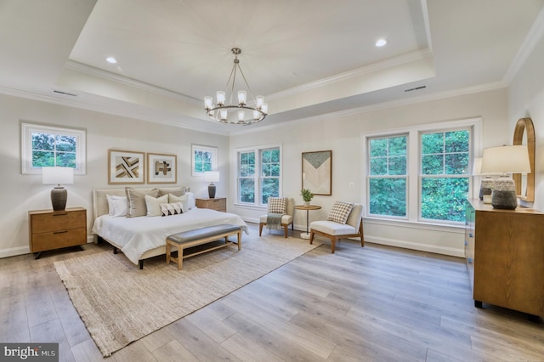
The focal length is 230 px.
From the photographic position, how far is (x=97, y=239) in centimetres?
447

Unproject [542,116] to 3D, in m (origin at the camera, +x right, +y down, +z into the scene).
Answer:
(2.60, -0.62, 2.18)

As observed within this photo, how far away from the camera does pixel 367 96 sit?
13.0 feet

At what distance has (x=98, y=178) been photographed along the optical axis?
182 inches

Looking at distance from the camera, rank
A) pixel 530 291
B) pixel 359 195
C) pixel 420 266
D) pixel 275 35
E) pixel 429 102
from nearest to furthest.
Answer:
pixel 530 291 < pixel 275 35 < pixel 420 266 < pixel 429 102 < pixel 359 195

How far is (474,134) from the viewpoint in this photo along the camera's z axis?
11.9ft

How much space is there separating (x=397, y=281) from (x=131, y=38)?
15.1 feet

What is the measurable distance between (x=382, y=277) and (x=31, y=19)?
4.71m

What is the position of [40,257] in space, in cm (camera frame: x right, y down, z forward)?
(-378, 124, 371)

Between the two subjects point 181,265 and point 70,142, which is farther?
point 70,142

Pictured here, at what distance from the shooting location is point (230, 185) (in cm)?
714

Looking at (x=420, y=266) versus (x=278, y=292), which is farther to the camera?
(x=420, y=266)

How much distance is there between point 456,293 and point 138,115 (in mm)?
6334

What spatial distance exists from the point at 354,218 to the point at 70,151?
5.55m

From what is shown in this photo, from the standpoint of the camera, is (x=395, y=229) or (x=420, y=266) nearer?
(x=420, y=266)

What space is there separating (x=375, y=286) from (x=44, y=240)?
504 centimetres

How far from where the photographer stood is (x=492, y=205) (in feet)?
7.80

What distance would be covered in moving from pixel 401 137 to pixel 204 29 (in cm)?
381

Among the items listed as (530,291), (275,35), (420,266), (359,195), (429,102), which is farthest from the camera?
(359,195)

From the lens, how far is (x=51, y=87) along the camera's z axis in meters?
3.59

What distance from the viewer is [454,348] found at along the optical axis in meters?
1.77

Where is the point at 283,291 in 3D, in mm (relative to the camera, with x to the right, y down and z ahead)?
(136, 1301, 2686)

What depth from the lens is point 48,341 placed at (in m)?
1.84
